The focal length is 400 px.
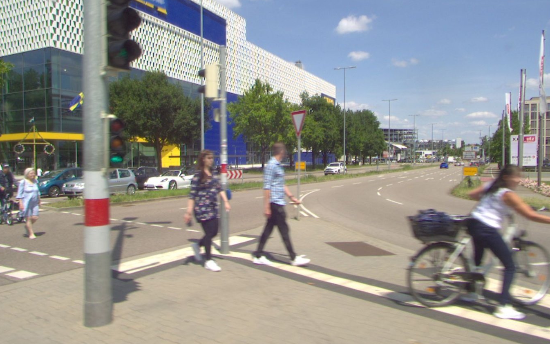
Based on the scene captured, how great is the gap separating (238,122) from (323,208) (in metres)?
45.5

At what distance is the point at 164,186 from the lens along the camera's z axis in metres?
23.0

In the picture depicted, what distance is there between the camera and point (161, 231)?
964cm

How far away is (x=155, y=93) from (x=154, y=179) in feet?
56.0

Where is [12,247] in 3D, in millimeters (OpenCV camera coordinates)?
(-4947, 1364, 7321)

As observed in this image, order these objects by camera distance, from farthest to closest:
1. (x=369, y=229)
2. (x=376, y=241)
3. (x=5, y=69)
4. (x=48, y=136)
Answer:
(x=48, y=136), (x=5, y=69), (x=369, y=229), (x=376, y=241)

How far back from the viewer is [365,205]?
1769 centimetres

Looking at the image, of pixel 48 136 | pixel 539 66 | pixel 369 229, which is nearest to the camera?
pixel 369 229

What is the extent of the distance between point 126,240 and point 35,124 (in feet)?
130

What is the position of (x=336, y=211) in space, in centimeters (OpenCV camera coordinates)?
(226, 139, 1496)

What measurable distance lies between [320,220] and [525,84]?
4082 cm

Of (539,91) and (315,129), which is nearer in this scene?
(539,91)

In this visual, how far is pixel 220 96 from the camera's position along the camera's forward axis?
6.84 metres

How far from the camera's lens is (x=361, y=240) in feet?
28.8

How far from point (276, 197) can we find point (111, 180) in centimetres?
277

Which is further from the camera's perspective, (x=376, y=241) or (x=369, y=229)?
(x=369, y=229)

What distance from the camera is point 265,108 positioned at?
69313 mm

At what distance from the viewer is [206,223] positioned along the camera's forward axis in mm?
5895

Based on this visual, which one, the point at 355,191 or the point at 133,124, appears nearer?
the point at 355,191

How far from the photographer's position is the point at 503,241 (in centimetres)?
434

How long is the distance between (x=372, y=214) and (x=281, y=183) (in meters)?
8.57

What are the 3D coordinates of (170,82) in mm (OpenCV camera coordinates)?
(-11896, -9763, 45027)

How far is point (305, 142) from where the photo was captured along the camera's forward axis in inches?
2931
